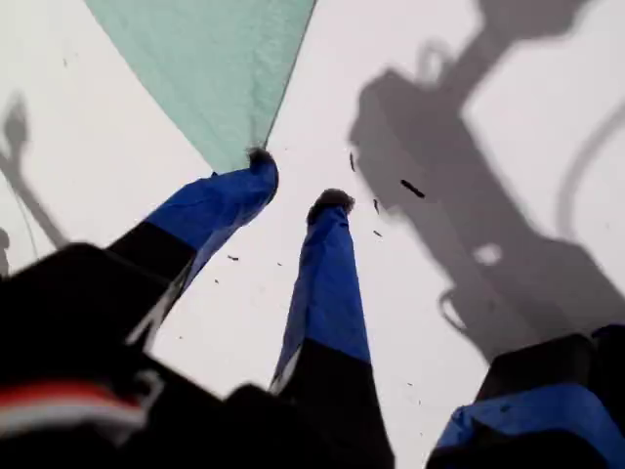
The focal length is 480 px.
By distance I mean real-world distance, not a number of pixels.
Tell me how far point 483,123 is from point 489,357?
0.117 metres

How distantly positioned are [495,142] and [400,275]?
0.086 meters

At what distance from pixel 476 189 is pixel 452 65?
5.7 cm

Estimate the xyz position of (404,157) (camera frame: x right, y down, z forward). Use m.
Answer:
(0.048, -0.039, 0.244)

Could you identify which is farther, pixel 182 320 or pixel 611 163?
pixel 182 320

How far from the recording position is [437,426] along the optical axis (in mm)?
277

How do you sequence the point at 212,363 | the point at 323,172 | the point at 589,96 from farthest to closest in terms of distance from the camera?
the point at 212,363 → the point at 323,172 → the point at 589,96

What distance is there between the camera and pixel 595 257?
0.205 meters

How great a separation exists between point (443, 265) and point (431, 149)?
5.9 cm

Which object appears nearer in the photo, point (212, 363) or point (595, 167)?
point (595, 167)

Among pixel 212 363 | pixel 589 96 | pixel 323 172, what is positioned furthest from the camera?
pixel 212 363

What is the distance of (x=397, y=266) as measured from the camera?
0.864 feet

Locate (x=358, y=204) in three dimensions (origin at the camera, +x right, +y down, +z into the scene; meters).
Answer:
(0.028, -0.017, 0.267)

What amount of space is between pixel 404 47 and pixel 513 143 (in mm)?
68

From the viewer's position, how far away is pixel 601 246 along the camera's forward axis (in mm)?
202

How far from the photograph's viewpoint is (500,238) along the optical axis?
0.743ft

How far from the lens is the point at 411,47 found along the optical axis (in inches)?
8.93

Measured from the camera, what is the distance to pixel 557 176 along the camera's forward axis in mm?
205

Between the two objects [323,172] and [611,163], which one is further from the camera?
[323,172]

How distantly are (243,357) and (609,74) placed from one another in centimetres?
29.0

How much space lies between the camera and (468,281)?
0.241 m

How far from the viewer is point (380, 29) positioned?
23.3 centimetres

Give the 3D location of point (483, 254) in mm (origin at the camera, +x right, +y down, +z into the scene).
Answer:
(85, 10, 233)
